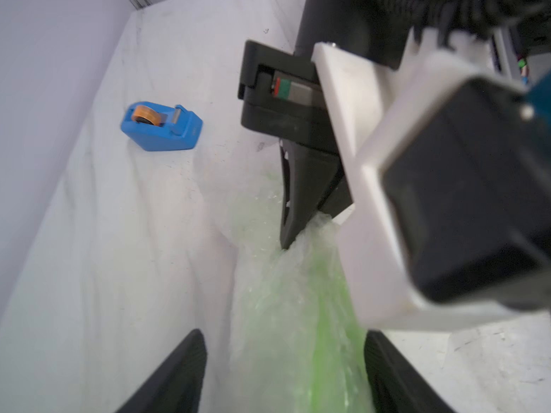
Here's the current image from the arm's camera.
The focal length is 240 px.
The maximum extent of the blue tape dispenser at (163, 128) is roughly 11.8 cm.
